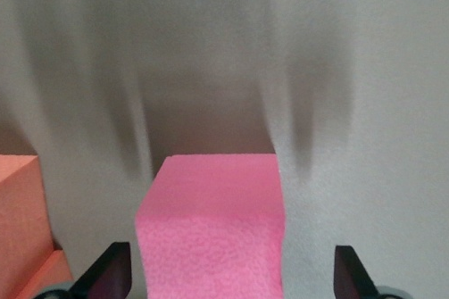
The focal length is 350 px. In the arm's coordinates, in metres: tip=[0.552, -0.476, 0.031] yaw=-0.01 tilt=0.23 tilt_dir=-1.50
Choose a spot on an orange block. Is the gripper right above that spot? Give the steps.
Orange block: pixel (9, 239)
Where the gripper would land: (233, 263)
Error right in the picture ≈ -0.109 m
Error up in the picture ≈ 0.011 m
Picture right, in the arm's axes = (cos(yaw), sin(yaw)) = (cos(-0.01), sin(-0.01)) = (1.000, -0.010)
Picture up, in the arm's axes = (-sin(yaw), cos(yaw)) = (0.010, 1.000)
Move = error right × picture right + error up × picture up = -0.109 × (1.000, -0.010) + 0.011 × (0.010, 1.000) = (-0.109, 0.012) m
Target = tip + move = (0.552, -0.476) + (-0.109, 0.012) = (0.443, -0.464) m
Length of the move = √((-0.109)² + 0.012²) = 0.110 m
Lined up (within 0.02 m)? 0.110 ≥ 0.02, so no
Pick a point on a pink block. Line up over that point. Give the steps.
Pink block: pixel (210, 218)
Where the gripper would land: (233, 263)
Error right in the picture ≈ -0.006 m
Error up in the picture ≈ 0.041 m
Picture right, in the arm's axes = (cos(yaw), sin(yaw)) = (cos(-0.01), sin(-0.01)) = (1.000, -0.010)
Picture up, in the arm's axes = (-sin(yaw), cos(yaw)) = (0.010, 1.000)
Move = error right × picture right + error up × picture up = -0.006 × (1.000, -0.010) + 0.041 × (0.010, 1.000) = (-0.006, 0.041) m
Target = tip + move = (0.552, -0.476) + (-0.006, 0.041) = (0.546, -0.435) m
Length of the move = √((-0.006)² + 0.041²) = 0.041 m
Lined up before the move (within 0.02 m)? 0.041 ≥ 0.02, so no
